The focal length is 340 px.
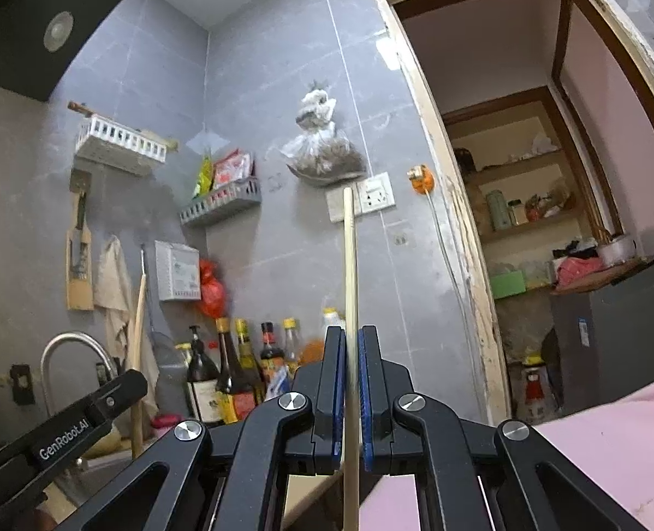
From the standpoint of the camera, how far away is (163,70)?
97.0 cm

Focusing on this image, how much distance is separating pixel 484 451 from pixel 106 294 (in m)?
0.83

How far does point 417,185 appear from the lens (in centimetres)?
74.5

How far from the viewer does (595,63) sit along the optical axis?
3.047ft

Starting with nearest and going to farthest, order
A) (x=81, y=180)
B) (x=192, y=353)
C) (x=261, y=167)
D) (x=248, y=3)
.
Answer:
(x=81, y=180) < (x=192, y=353) < (x=261, y=167) < (x=248, y=3)

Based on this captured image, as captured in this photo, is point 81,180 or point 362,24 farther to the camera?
point 362,24

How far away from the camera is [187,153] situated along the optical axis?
41.20 inches

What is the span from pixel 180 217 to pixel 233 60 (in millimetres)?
675

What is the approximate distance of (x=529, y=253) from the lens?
5.751 feet

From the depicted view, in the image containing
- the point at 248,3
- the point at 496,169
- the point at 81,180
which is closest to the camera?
the point at 81,180

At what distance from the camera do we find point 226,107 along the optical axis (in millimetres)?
1091

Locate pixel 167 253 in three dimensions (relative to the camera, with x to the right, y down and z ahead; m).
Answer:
(-0.431, -0.028, 0.833)

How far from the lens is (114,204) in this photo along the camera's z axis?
758 millimetres

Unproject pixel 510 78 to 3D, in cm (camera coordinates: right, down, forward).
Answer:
(119.2, -122.1, 170.6)

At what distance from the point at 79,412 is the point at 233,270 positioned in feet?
3.00

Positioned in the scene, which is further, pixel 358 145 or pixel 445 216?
pixel 358 145

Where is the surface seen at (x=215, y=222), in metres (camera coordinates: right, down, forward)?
(-0.360, -0.135, 1.034)

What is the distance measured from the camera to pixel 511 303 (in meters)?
1.78

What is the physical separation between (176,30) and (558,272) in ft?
7.17

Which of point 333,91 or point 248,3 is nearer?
point 333,91

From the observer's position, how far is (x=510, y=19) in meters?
1.25

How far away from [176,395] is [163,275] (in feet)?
1.07

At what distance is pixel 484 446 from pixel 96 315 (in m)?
0.83
